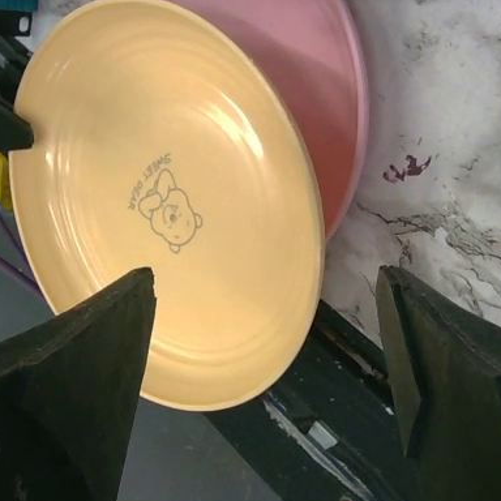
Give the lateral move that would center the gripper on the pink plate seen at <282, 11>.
4mm to the right
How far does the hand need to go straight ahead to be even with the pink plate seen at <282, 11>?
156mm
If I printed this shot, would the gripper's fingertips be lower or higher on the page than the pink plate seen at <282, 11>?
lower
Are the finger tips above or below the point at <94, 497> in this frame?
above
